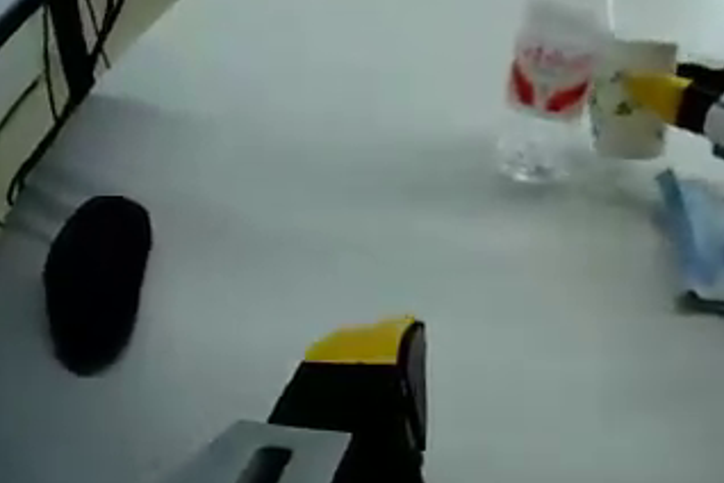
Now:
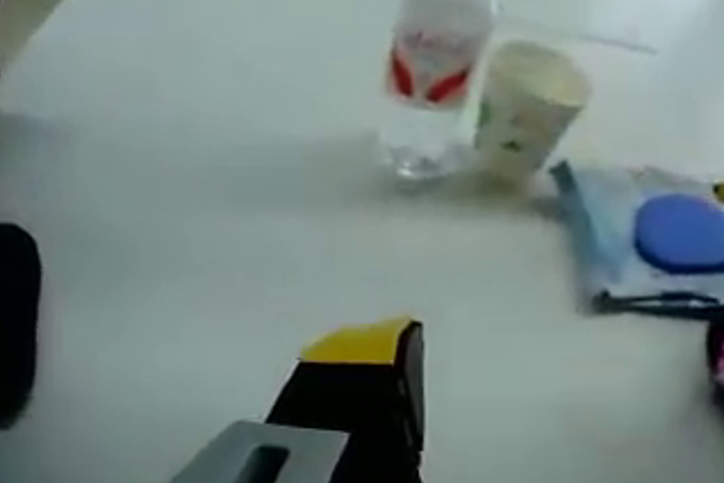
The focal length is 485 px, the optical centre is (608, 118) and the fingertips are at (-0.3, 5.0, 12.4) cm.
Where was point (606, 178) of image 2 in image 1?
[709, 191]
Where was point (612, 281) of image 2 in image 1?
[702, 285]
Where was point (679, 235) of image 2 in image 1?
out of view
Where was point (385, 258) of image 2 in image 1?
[495, 254]
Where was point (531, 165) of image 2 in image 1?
[640, 175]
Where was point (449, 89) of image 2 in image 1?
[568, 101]
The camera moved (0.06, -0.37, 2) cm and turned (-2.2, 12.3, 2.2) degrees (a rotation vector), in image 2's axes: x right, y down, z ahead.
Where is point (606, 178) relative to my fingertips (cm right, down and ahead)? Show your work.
Match in image 1: (709, 191)
Lens distortion: small
Without the rotation = (709, 191) rotated by (2.2, -12.3, -2.2) degrees = (606, 169)
Disparity in y = 169 - 178 = -9 px, too small to triangulate
Estimated depth ~ 36.5 cm
Right of the camera = (x - centre x) * depth / focal length = (606 - 608) * 36.5 / 485 = -0.2 cm
Down from the camera = (y - centre y) * depth / focal length = (178 - 118) * 36.5 / 485 = 4.5 cm
Offset = (right, down, depth) - fingertips = (-0.2, 4.5, 36.5) - (-0.3, 5.0, 12.4) = (0.1, -0.5, 24.1) cm
Between the fingers? no
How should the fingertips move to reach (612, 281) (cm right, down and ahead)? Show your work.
Match in image 1: (702, 285)
Lens distortion: too large to triangulate
Estimated depth ~ 28.4 cm
Right of the camera ~ 0.3 cm
Down from the camera ~ 9.9 cm
Offset = (right, down, depth) - fingertips = (0.3, 9.9, 28.4) - (-0.3, 5.0, 12.4) = (0.6, 4.9, 16.0) cm
Between the fingers? no
